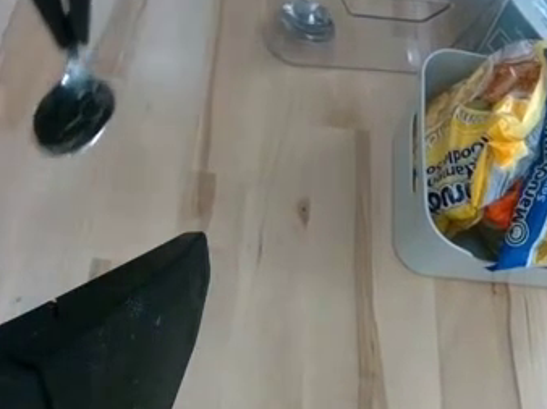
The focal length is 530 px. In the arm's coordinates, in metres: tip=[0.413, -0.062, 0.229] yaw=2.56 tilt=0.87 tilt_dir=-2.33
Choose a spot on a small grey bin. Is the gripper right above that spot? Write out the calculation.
Small grey bin: at (431, 256)
Spot straight below the gripper: (289, 383)
Gap right in the picture ≈ 0.080 m
Gap up in the picture ≈ 0.073 m
Picture right, in the arm's axes = (cos(yaw), sin(yaw)) = (cos(2.56), sin(2.56)) = (-0.836, 0.549)
Picture up, in the arm's axes = (-sin(yaw), cos(yaw)) = (-0.549, -0.836)
Move = gap right * picture right + gap up * picture up = 0.080 * (-0.836, 0.549) + 0.073 * (-0.549, -0.836) = (-0.107, -0.017) m
New position = tip + move = (0.413, -0.062) + (-0.107, -0.017) = (0.306, -0.079) m
Distance to move = sqrt((-0.107)^2 + (-0.017)^2) = 0.108 m
Lined up (within 0.02 m)? 0.108 >= 0.02, so no
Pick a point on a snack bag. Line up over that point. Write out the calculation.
Snack bag: at (484, 115)
Spot straight below the gripper: (289, 383)
Gap right in the picture ≈ 0.095 m
Gap up in the picture ≈ 0.140 m
Picture right, in the arm's axes = (cos(yaw), sin(yaw)) = (cos(2.56), sin(2.56)) = (-0.836, 0.549)
Picture up, in the arm's axes = (-sin(yaw), cos(yaw)) = (-0.549, -0.836)
Move = gap right * picture right + gap up * picture up = 0.095 * (-0.836, 0.549) + 0.140 * (-0.549, -0.836) = (-0.156, -0.065) m
New position = tip + move = (0.413, -0.062) + (-0.156, -0.065) = (0.257, -0.127) m
Distance to move = sqrt((-0.156)^2 + (-0.065)^2) = 0.169 m
Lined up before moving (within 0.02 m)? 0.169 >= 0.02, so no
